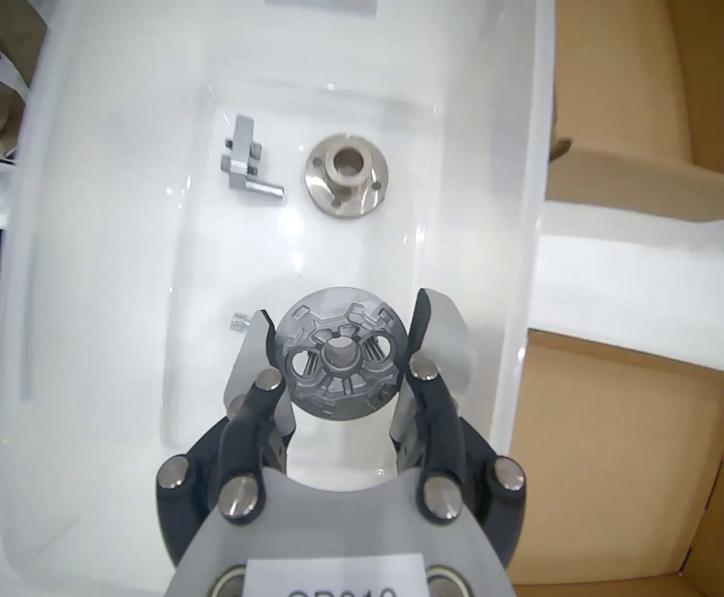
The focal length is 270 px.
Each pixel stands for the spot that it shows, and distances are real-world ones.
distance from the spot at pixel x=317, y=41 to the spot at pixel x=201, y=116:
9.4 centimetres
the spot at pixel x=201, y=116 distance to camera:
18.2 centimetres
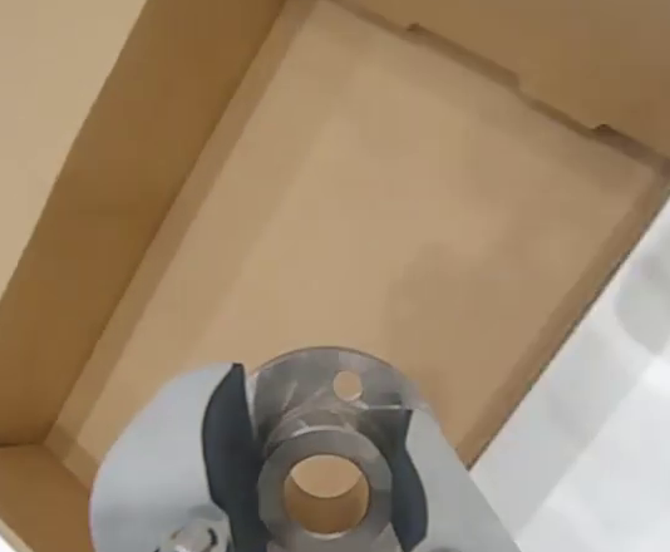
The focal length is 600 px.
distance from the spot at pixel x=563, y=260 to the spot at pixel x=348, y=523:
17.5 centimetres
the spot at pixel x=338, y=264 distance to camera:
29.0 centimetres
